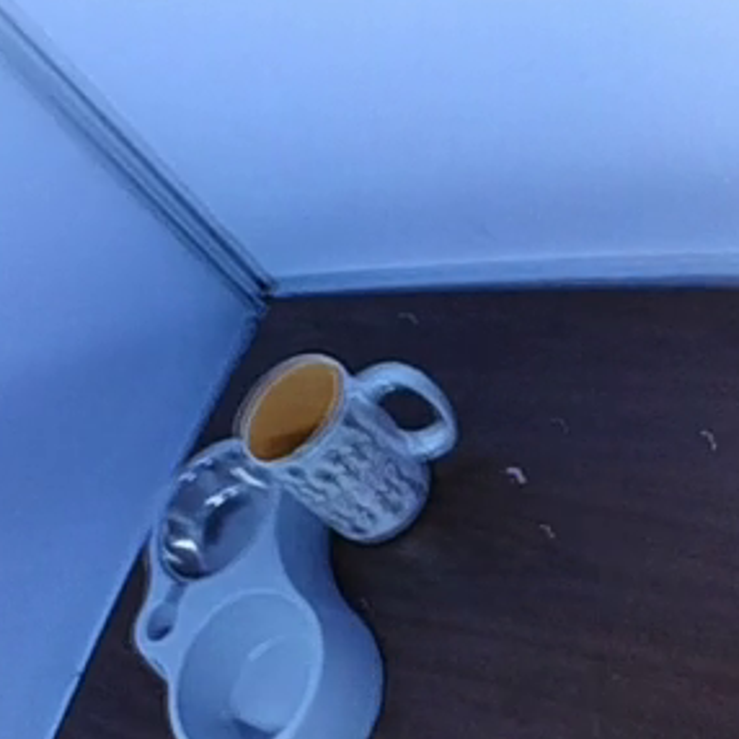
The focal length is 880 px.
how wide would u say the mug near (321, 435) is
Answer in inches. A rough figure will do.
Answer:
about 6 in
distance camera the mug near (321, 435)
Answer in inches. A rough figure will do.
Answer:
about 22 in
